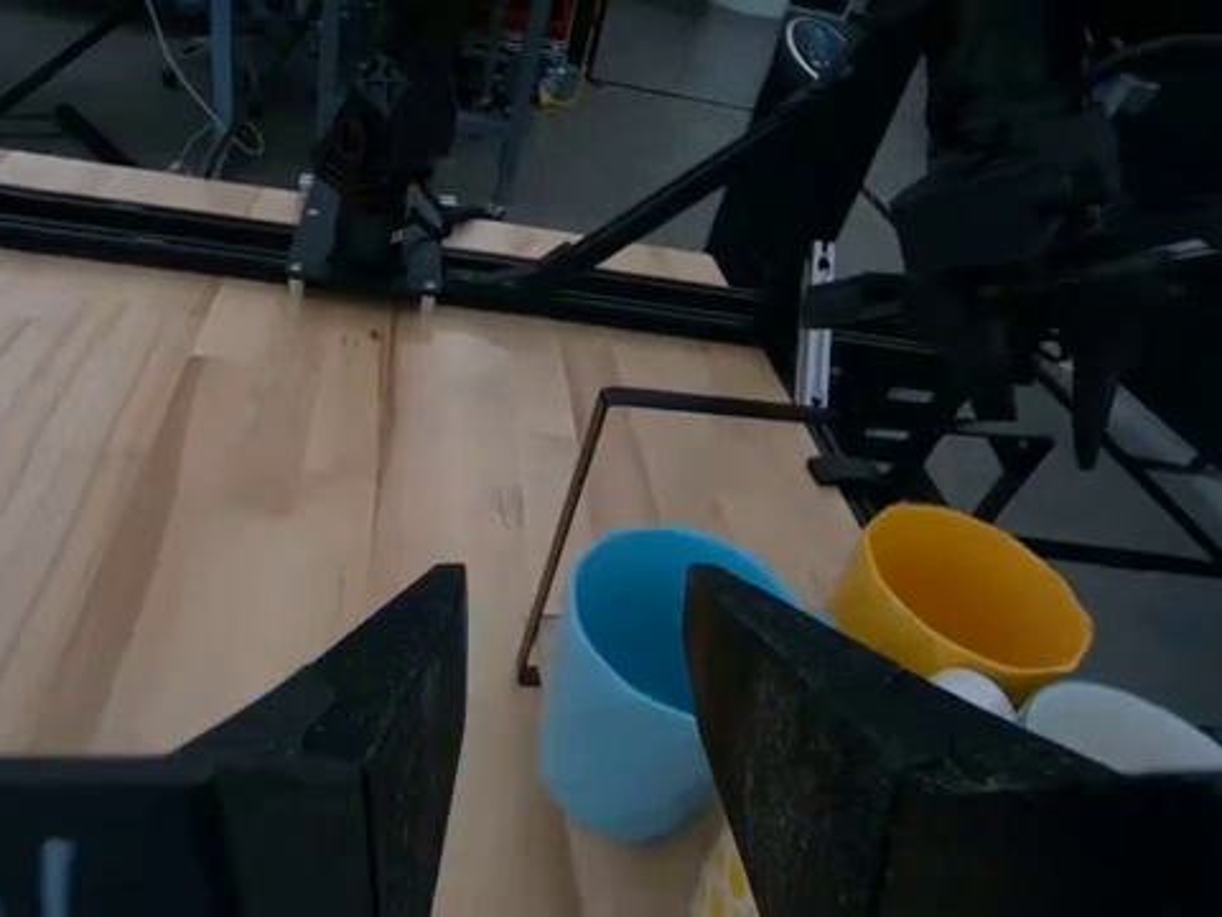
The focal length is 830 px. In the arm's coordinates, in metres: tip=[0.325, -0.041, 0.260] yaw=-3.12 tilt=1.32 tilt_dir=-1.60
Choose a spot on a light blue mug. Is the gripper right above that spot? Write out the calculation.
Light blue mug: at (614, 689)
Spot straight below the gripper: below the image
Gap right in the image ≈ 0.048 m
Gap up in the image ≈ 0.105 m
Image right, in the arm's axes = (cos(yaw), sin(yaw)) = (cos(-3.12), sin(-3.12)) = (-1.000, -0.022)
Image up, in the arm's axes = (-sin(yaw), cos(yaw)) = (0.022, -1.000)
Move = gap right * image right + gap up * image up = 0.048 * (-1.000, -0.022) + 0.105 * (0.022, -1.000) = (-0.046, -0.106) m
Goal = tip + move = (0.325, -0.041) + (-0.046, -0.106) = (0.279, -0.147) m
Length of the move = sqrt((-0.046)^2 + (-0.106)^2) = 0.116 m
Lined up (within 0.02 m)? 0.116 >= 0.02, so no
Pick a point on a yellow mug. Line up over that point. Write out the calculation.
Yellow mug: at (953, 599)
Spot straight below the gripper: below the image
Gap right in the image ≈ 0.212 m
Gap up in the image ≈ 0.184 m
Image right, in the arm's axes = (cos(yaw), sin(yaw)) = (cos(-3.12), sin(-3.12)) = (-1.000, -0.022)
Image up, in the arm's axes = (-sin(yaw), cos(yaw)) = (0.022, -1.000)
Move = gap right * image right + gap up * image up = 0.212 * (-1.000, -0.022) + 0.184 * (0.022, -1.000) = (-0.208, -0.189) m
Goal = tip + move = (0.325, -0.041) + (-0.208, -0.189) = (0.117, -0.230) m
Length of the move = sqrt((-0.208)^2 + (-0.189)^2) = 0.281 m
Lined up before the move (within 0.02 m)? 0.281 >= 0.02, so no
